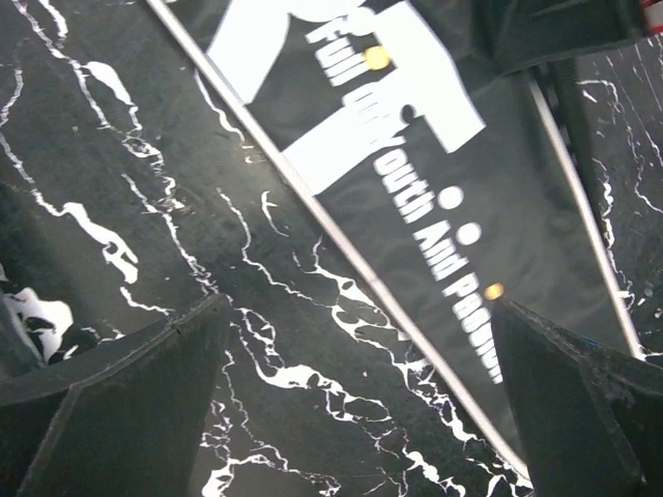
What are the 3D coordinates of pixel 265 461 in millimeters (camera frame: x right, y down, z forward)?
(-40, 130, 276)

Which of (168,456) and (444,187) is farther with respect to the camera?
(444,187)

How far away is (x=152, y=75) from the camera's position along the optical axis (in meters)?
0.241

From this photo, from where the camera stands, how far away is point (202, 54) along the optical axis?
0.781ft

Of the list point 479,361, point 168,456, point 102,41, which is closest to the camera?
point 168,456

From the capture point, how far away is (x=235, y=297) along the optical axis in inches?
10.25

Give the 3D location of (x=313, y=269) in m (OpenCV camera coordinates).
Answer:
(-0.010, 0.012, 0.263)

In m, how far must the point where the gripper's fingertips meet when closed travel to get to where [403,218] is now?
0.121

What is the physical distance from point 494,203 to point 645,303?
0.133m

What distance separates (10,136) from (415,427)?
27.9 centimetres

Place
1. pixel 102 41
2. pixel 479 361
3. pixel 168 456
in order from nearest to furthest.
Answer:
pixel 168 456 → pixel 102 41 → pixel 479 361

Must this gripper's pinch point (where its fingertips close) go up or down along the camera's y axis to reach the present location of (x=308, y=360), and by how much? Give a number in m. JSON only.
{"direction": "down", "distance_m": 0.048}

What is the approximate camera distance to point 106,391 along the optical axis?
84mm

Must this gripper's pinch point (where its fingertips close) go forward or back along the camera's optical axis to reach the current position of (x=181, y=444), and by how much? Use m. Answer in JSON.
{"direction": "back", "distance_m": 0.033}

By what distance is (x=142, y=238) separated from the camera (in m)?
0.251

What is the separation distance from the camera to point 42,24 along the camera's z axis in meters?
0.233

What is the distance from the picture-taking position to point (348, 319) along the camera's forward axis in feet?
0.881

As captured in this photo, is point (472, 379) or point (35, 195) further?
point (472, 379)

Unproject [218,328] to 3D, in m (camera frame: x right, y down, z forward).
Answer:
(-0.035, 0.025, 0.145)

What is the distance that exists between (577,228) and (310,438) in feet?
0.701

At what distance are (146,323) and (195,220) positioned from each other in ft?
0.211

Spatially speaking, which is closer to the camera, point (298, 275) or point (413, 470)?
point (298, 275)

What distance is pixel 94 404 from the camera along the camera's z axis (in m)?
0.080

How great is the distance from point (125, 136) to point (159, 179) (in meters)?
0.027

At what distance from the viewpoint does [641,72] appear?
26.5 cm

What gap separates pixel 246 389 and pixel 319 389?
0.043 meters

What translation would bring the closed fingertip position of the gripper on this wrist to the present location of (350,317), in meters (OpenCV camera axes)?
(0.003, 0.022, 0.120)
